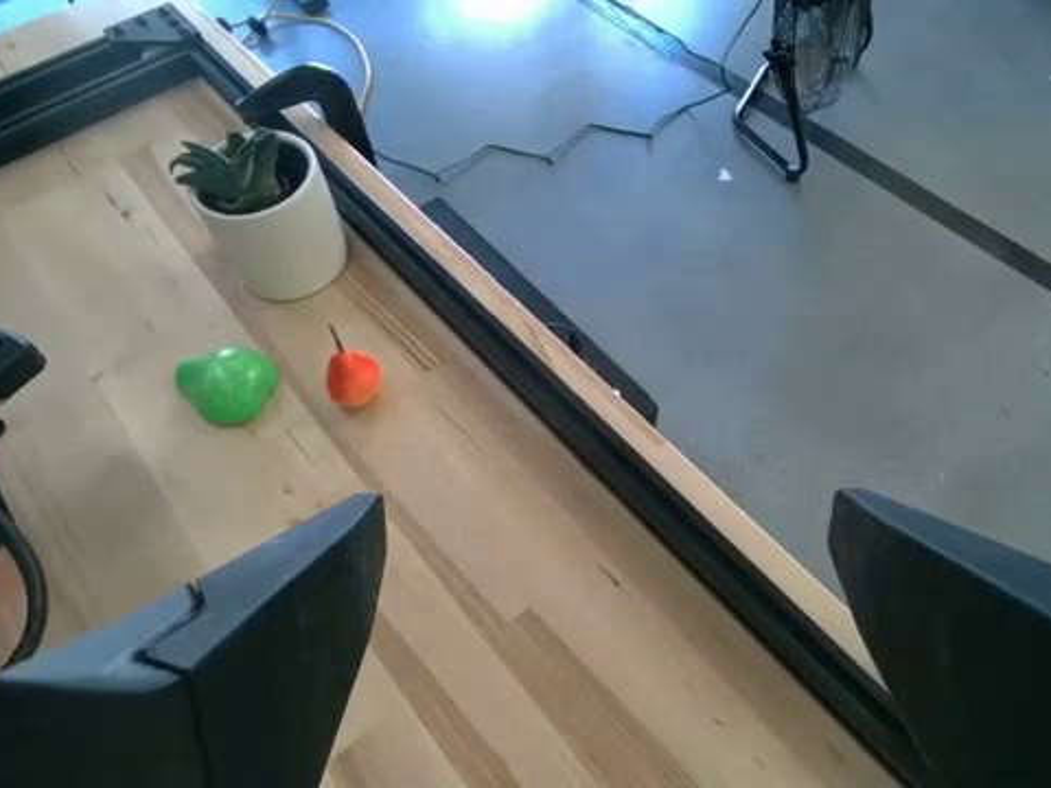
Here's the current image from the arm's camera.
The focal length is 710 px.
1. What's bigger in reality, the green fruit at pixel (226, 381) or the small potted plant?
small potted plant
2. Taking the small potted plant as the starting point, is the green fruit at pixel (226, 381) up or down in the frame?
down
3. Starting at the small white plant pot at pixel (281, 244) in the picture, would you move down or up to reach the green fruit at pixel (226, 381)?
down
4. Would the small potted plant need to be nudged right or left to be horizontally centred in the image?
right
